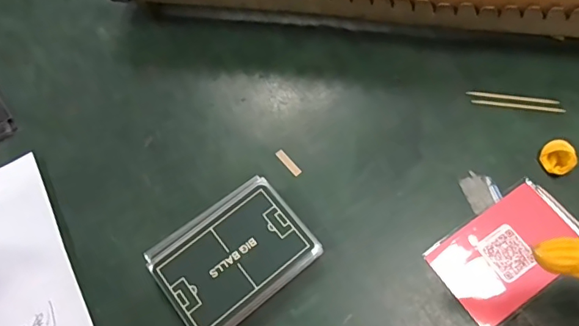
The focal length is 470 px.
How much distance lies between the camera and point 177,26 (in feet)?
1.234

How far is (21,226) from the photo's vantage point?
12.13 inches

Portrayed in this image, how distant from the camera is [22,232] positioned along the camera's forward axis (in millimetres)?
306

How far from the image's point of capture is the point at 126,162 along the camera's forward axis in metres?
0.326

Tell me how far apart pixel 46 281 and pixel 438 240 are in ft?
0.808

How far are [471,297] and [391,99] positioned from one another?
0.142 metres

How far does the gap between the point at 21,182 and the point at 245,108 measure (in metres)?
0.160

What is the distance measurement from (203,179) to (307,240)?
8.6 centimetres

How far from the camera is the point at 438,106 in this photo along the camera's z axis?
334mm

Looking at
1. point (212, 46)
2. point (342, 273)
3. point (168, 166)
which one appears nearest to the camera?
point (342, 273)

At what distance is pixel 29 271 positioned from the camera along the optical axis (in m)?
0.297

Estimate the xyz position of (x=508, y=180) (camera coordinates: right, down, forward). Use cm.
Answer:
(14.3, 1.1, 30.9)

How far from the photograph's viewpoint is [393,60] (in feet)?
1.144

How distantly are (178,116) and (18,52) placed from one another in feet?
0.485

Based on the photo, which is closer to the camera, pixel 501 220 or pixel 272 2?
pixel 501 220

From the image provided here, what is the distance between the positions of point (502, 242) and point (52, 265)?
0.279 meters

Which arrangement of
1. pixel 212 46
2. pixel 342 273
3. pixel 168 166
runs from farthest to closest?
pixel 212 46, pixel 168 166, pixel 342 273

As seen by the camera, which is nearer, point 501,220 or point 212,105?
point 501,220

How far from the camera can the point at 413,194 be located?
0.311 m

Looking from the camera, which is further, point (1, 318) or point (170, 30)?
point (170, 30)

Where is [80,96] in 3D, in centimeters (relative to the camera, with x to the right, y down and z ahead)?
(-15.5, -5.0, 35.0)

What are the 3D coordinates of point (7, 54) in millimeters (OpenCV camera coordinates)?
(-222, -86, 371)

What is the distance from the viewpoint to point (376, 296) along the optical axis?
0.928ft
